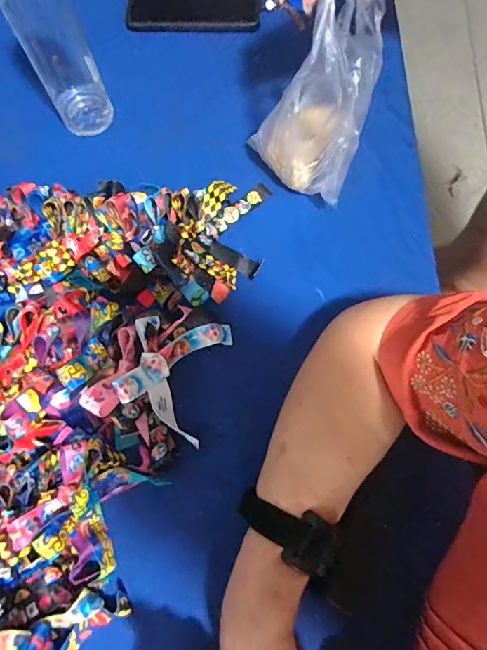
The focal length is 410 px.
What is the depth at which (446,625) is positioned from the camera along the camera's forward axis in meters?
0.245

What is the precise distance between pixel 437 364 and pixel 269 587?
17.8cm

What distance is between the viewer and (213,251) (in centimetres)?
40.8

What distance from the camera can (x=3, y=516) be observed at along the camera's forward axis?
33.3 cm

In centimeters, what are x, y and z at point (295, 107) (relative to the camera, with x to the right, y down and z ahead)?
(4.5, -18.9, 35.0)

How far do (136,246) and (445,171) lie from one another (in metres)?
1.420

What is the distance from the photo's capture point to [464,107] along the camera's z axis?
1497mm

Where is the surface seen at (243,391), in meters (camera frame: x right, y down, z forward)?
(0.000, 0.063, 0.396)

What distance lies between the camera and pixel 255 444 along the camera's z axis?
38.7cm

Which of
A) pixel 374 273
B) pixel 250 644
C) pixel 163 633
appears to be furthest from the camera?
pixel 374 273

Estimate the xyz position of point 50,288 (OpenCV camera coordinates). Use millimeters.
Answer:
(-185, -35, 393)

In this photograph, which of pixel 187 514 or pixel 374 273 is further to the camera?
pixel 374 273

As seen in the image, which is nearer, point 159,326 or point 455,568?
point 455,568

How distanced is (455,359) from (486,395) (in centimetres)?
2.7

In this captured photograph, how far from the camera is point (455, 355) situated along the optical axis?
246mm

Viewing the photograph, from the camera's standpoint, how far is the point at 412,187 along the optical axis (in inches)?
17.48

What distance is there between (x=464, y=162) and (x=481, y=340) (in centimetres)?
146.8

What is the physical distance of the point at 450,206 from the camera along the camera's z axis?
1.344 m

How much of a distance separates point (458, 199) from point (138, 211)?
1.278m

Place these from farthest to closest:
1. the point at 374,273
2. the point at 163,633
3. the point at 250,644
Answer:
1. the point at 374,273
2. the point at 163,633
3. the point at 250,644

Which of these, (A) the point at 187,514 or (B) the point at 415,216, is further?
(B) the point at 415,216

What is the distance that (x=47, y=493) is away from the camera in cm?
33.9

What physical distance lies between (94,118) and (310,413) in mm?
416
